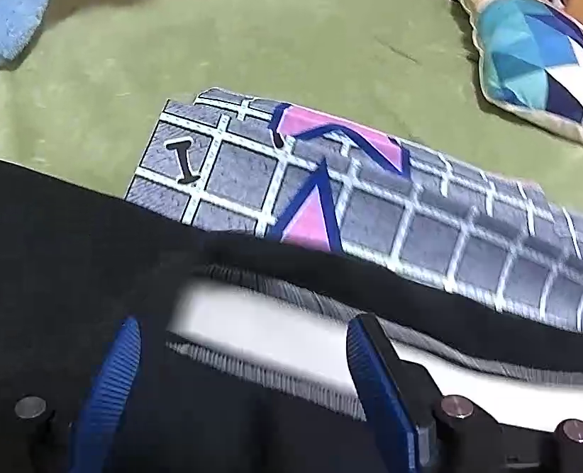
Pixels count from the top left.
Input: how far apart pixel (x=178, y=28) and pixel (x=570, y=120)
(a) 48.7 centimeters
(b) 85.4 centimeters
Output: (a) 48.7 centimeters
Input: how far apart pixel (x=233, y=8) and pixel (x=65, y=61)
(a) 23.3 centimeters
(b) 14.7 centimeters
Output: (a) 23.3 centimeters
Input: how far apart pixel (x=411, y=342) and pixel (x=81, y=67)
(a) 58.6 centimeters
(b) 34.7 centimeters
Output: (b) 34.7 centimeters
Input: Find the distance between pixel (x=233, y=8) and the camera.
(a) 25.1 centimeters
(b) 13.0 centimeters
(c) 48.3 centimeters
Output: (c) 48.3 centimeters
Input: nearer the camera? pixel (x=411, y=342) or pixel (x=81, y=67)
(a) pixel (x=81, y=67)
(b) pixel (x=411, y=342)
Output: (b) pixel (x=411, y=342)
